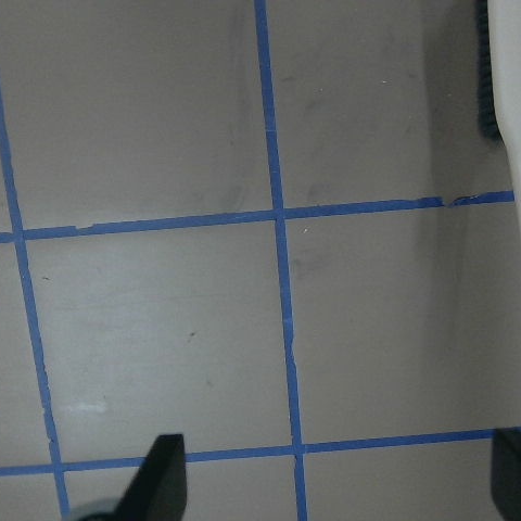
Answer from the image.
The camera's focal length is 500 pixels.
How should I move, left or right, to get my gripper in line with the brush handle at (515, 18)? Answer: right
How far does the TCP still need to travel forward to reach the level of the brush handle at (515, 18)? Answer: 10.2 inches
